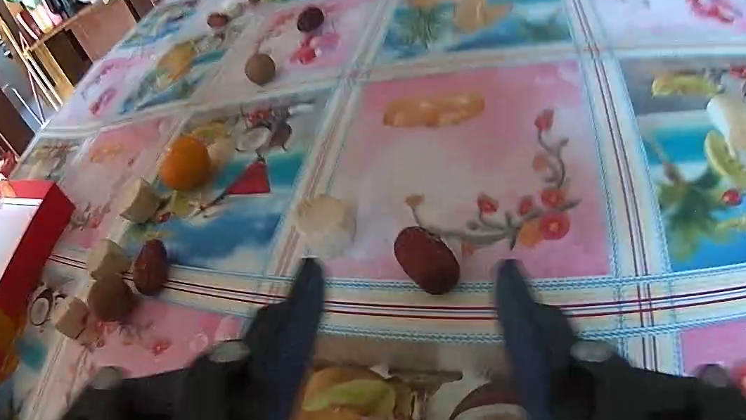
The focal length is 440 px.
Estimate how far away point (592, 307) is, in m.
0.13
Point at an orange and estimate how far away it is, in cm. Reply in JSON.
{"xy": [186, 167], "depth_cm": 21.8}
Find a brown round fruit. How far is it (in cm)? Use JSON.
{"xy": [424, 256], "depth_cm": 14.9}
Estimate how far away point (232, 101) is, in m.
0.29
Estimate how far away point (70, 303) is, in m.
0.17
